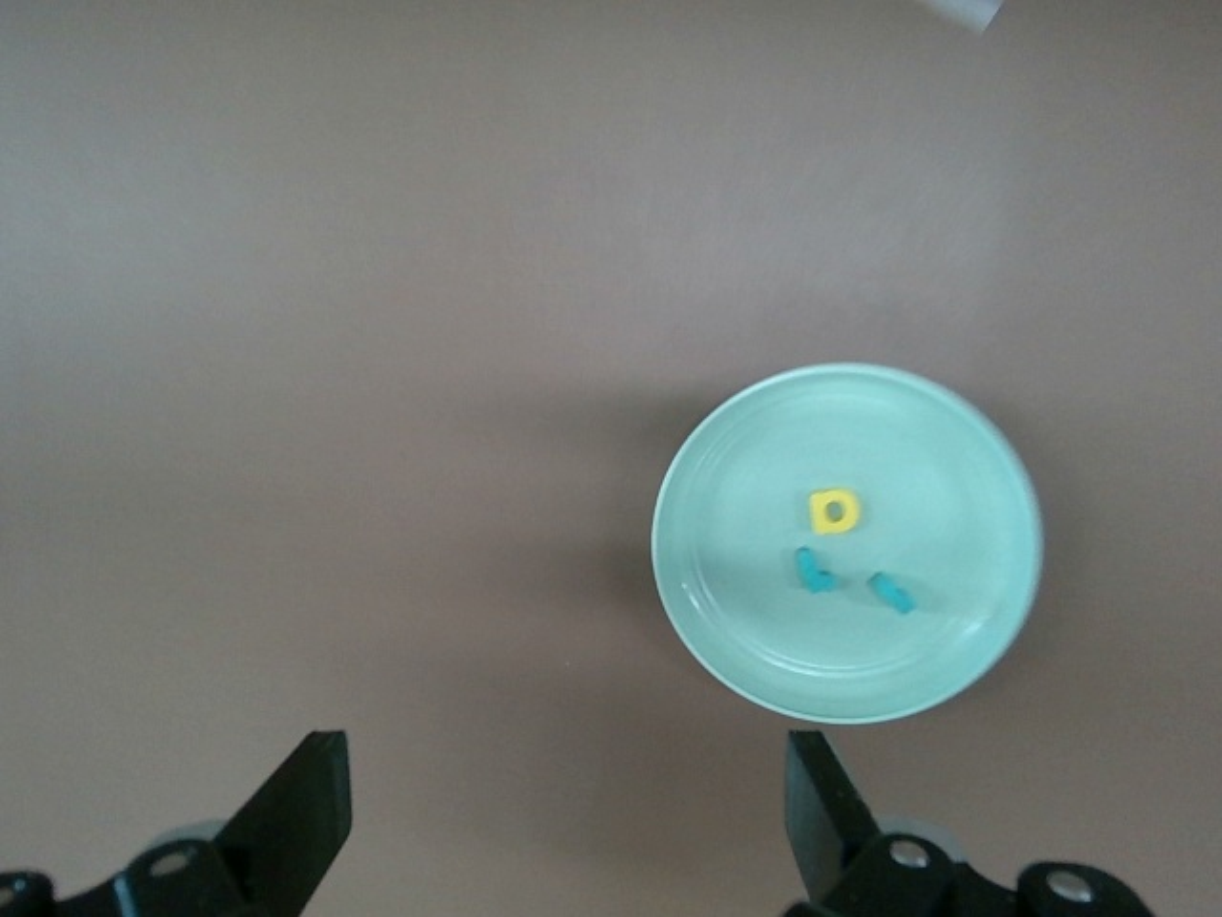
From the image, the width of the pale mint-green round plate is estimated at 198mm.
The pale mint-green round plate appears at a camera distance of 394mm.
